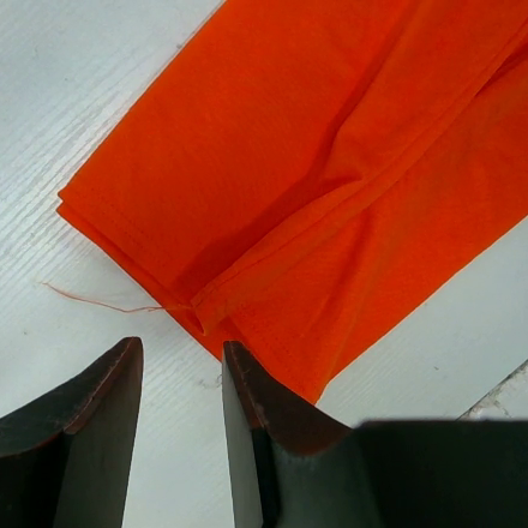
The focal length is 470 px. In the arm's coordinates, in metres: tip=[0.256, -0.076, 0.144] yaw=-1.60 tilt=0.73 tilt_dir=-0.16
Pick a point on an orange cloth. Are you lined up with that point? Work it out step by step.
Orange cloth: at (328, 155)
Going straight down, the gripper lands at: (165, 291)
Gap right in the picture ≈ 0.091 m
Gap up in the picture ≈ 0.076 m
Picture right, in the arm's axes = (cos(yaw), sin(yaw)) = (cos(-1.60), sin(-1.60)) = (-0.029, -1.000)
Picture up, in the arm's axes = (-sin(yaw), cos(yaw)) = (1.000, -0.029)
Move = gap right × picture right + gap up × picture up = 0.091 × (-0.029, -1.000) + 0.076 × (1.000, -0.029) = (0.073, -0.093) m
New position = tip + move = (0.256, -0.076) + (0.073, -0.093) = (0.329, -0.169) m
Distance to move = √(0.073² + (-0.093)²) = 0.118 m
Lined up (within 0.02 m)? 0.118 ≥ 0.02, so no
